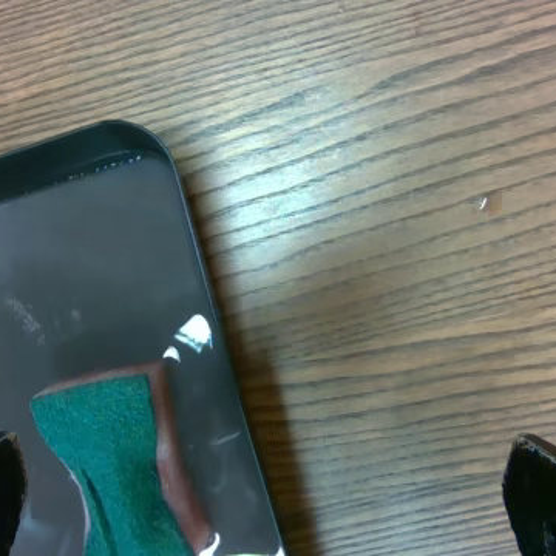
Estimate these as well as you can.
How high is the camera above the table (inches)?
9.1 inches
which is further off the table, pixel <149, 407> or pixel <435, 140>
pixel <149, 407>
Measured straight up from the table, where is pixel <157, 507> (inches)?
1.1 inches
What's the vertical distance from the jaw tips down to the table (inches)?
5.5 inches
